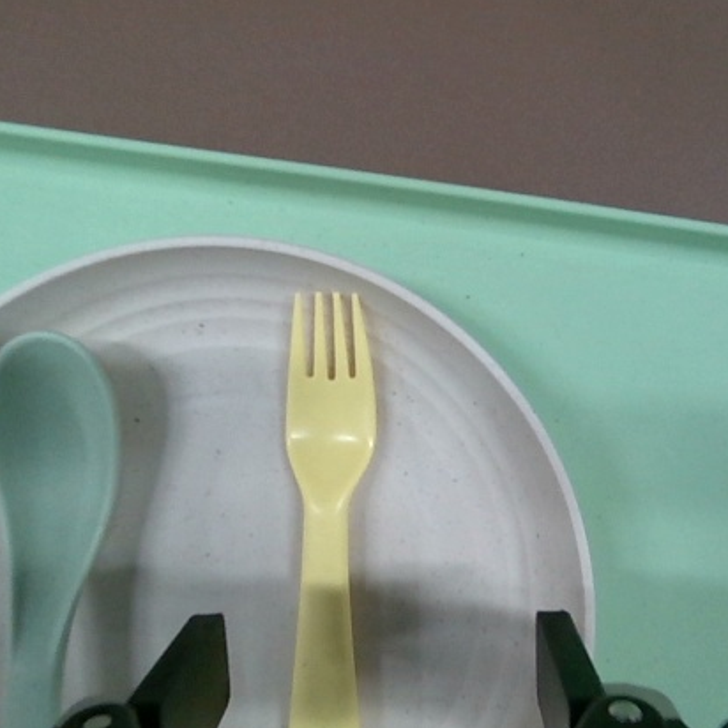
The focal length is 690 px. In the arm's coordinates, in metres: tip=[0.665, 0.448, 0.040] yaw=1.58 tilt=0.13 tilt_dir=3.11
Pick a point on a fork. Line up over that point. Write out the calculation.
Fork: pixel (326, 545)
Spot straight below the gripper: (387, 595)
Error right in the picture ~ -0.016 m
Error up in the picture ~ 0.016 m
Picture right, in the arm's axes = (cos(yaw), sin(yaw)) = (cos(1.58), sin(1.58)) = (-0.009, 1.000)
Picture up, in the arm's axes = (-sin(yaw), cos(yaw)) = (-1.000, -0.009)
Move = error right * picture right + error up * picture up = -0.016 * (-0.009, 1.000) + 0.016 * (-1.000, -0.009) = (-0.016, -0.016) m
New position = tip + move = (0.665, 0.448) + (-0.016, -0.016) = (0.649, 0.432) m
Distance to move = sqrt((-0.016)**2 + (-0.016)**2) = 0.023 m
Lined up before the move (within 0.02 m)? 0.023 >= 0.02, so no
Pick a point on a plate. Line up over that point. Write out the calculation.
Plate: pixel (458, 492)
Spot straight below the gripper: (387, 595)
Error right in the picture ~ 0.021 m
Error up in the picture ~ 0.030 m
Picture right, in the arm's axes = (cos(yaw), sin(yaw)) = (cos(1.58), sin(1.58)) = (-0.009, 1.000)
Picture up, in the arm's axes = (-sin(yaw), cos(yaw)) = (-1.000, -0.009)
Move = error right * picture right + error up * picture up = 0.021 * (-0.009, 1.000) + 0.030 * (-1.000, -0.009) = (-0.030, 0.021) m
New position = tip + move = (0.665, 0.448) + (-0.030, 0.021) = (0.635, 0.469) m
Distance to move = sqrt((-0.030)**2 + 0.021**2) = 0.037 m
Lined up before the move (within 0.02 m)? 0.037 >= 0.02, so no
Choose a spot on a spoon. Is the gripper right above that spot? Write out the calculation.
Spoon: pixel (43, 474)
Spot straight below the gripper: (387, 595)
Error right in the picture ~ -0.091 m
Error up in the picture ~ 0.038 m
Picture right, in the arm's axes = (cos(yaw), sin(yaw)) = (cos(1.58), sin(1.58)) = (-0.009, 1.000)
Picture up, in the arm's axes = (-sin(yaw), cos(yaw)) = (-1.000, -0.009)
Move = error right * picture right + error up * picture up = -0.091 * (-0.009, 1.000) + 0.038 * (-1.000, -0.009) = (-0.037, -0.091) m
New position = tip + move = (0.665, 0.448) + (-0.037, -0.091) = (0.628, 0.357) m
Distance to move = sqrt((-0.037)**2 + (-0.091)**2) = 0.098 m
Lined up (within 0.02 m)? 0.098 >= 0.02, so no
